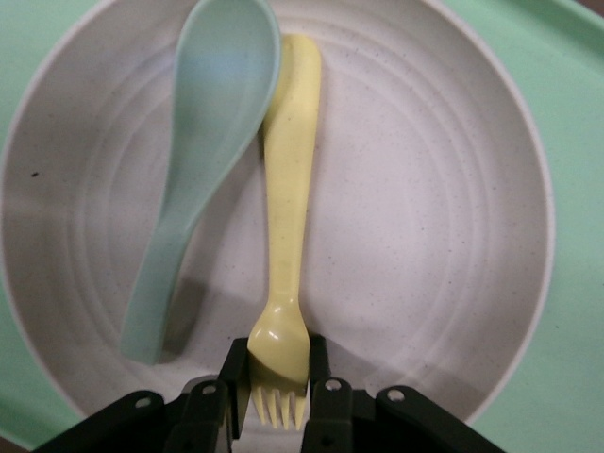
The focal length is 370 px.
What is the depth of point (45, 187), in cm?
14.4
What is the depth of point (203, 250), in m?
0.15
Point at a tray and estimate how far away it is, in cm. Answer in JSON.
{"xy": [548, 410], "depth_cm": 15.9}
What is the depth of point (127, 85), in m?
0.14
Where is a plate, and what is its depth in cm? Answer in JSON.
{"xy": [428, 252], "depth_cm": 15.1}
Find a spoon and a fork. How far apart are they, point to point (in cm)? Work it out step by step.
Spoon: pixel (229, 44), depth ≈ 13.0 cm
Fork: pixel (277, 343), depth ≈ 14.4 cm
Difference across the image ≈ 11.2 cm
Depth difference = 14.4 - 13.0 = 1.4 cm
Total distance = sqrt(difference across the image^2 + depth difference^2) = sqrt(11.2^2 + 1.4^2) = 11.3 cm
